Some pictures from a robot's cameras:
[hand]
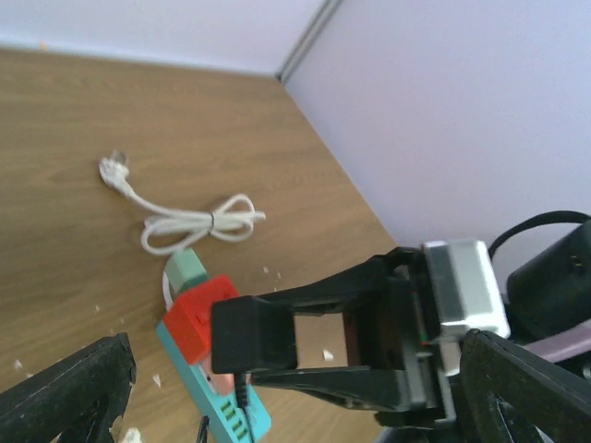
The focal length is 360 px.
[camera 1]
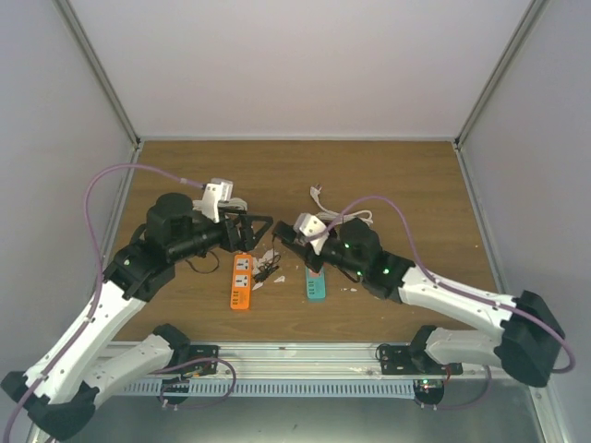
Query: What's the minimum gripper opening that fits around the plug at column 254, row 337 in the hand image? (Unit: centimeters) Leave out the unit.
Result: 3
